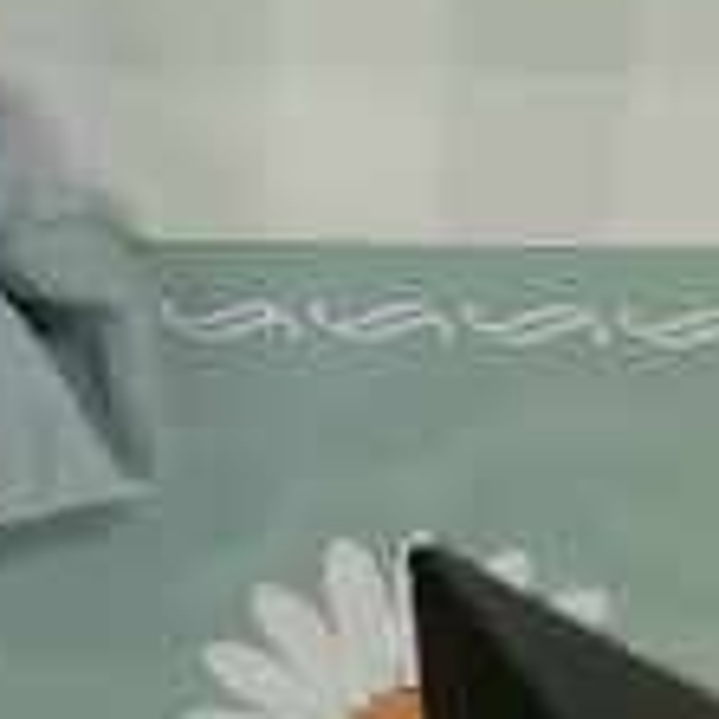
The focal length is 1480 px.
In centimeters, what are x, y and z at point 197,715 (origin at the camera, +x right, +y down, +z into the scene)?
(-4.3, 9.4, 39.3)

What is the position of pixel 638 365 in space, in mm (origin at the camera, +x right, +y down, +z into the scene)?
(66, 1, 372)

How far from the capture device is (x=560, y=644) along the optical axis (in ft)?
0.55

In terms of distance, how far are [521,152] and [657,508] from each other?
0.10 metres

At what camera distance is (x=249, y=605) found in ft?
1.26

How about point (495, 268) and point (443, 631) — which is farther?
point (495, 268)

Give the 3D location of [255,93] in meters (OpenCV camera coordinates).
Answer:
(-0.024, -0.061, 0.341)

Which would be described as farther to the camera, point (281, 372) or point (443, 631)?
point (281, 372)

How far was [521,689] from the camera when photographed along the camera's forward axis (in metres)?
0.16

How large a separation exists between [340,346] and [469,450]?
4.2 cm

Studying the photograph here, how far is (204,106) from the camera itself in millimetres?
341

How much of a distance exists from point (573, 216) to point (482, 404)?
0.05m

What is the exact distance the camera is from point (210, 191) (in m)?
0.35

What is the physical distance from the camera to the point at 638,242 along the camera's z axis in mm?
361

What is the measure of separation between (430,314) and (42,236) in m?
0.10

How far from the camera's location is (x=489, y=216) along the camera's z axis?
356mm

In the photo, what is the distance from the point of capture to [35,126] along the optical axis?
339mm

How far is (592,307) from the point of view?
1.200ft

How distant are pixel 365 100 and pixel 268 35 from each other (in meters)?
0.03

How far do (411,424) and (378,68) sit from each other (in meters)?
0.09

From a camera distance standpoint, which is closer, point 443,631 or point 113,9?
point 443,631
